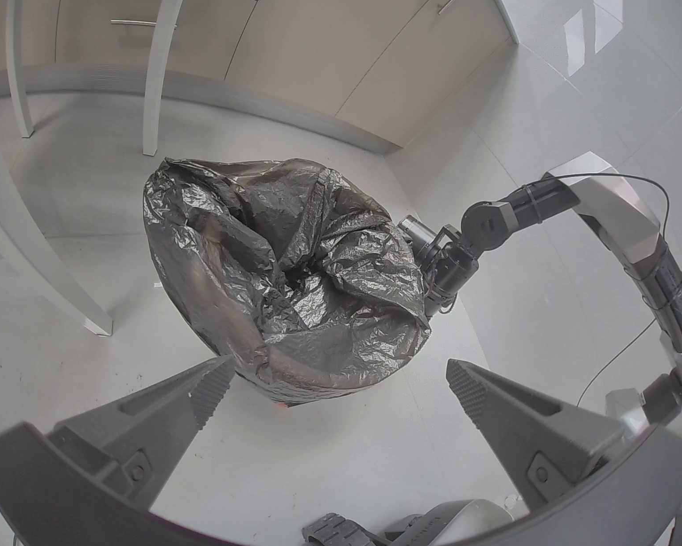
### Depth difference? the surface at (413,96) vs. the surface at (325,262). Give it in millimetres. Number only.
395

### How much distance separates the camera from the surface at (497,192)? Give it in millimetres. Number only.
691

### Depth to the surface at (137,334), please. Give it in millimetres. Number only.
257

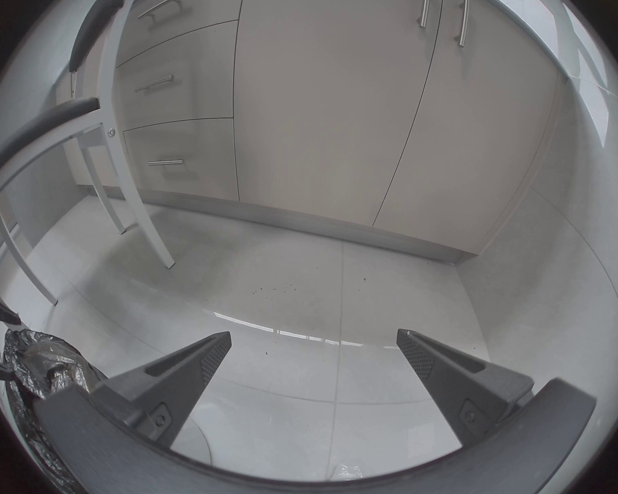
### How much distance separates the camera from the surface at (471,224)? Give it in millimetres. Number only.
388

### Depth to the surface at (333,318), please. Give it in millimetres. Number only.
381

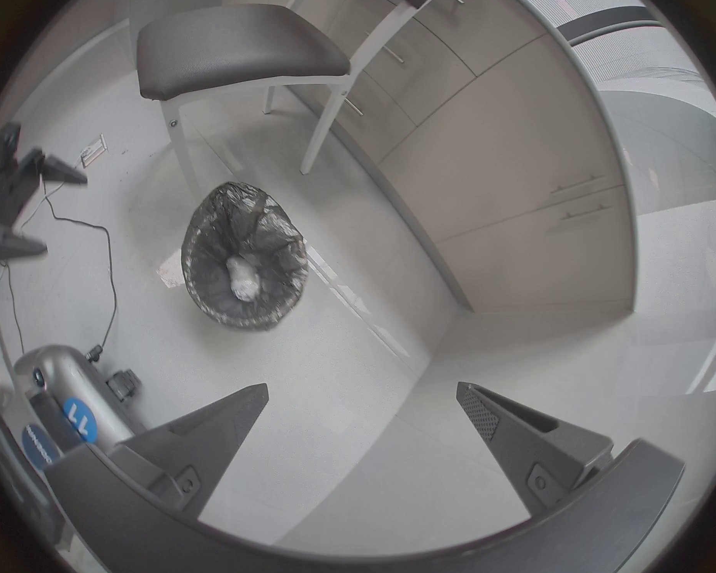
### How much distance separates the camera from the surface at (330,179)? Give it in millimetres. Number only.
707

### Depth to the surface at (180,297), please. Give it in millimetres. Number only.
442

